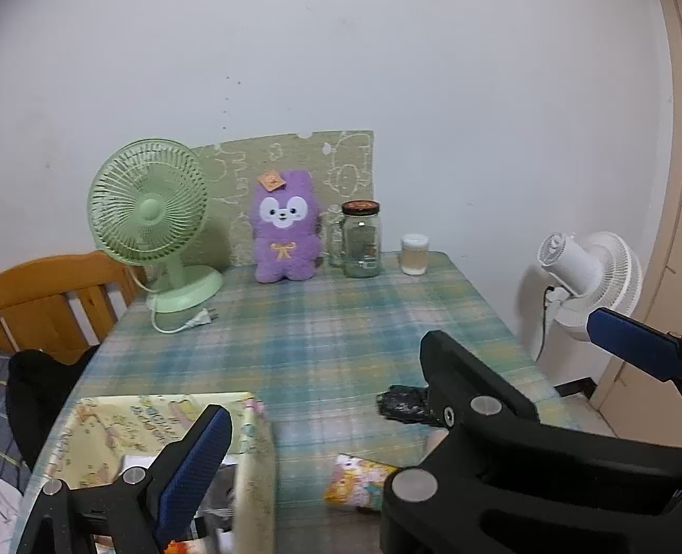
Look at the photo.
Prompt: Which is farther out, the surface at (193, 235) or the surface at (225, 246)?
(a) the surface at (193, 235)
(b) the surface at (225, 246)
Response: b

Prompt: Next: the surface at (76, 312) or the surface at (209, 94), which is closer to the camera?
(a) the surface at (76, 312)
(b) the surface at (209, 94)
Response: b

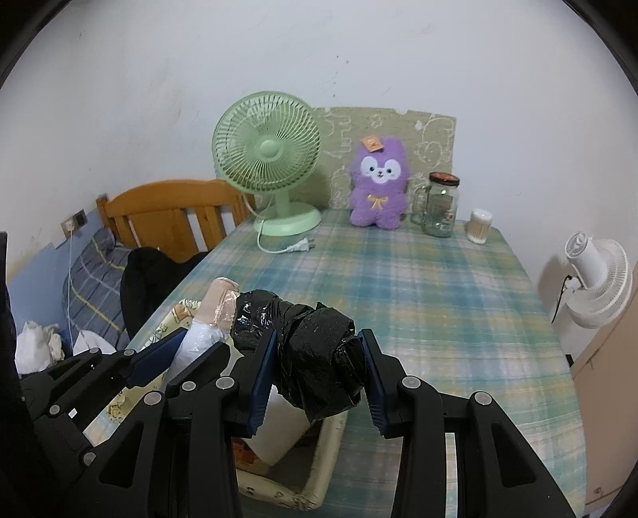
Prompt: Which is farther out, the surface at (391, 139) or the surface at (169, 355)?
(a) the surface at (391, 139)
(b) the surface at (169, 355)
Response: a

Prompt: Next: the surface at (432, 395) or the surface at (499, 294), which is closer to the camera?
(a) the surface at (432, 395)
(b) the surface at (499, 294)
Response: a

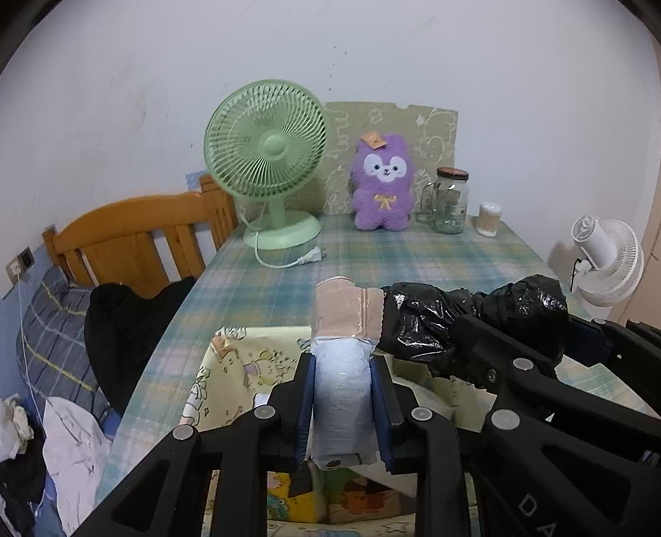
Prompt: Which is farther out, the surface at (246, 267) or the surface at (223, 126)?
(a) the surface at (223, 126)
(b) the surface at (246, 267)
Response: b

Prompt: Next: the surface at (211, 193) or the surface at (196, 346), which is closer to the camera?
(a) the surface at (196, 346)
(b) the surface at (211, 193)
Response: a

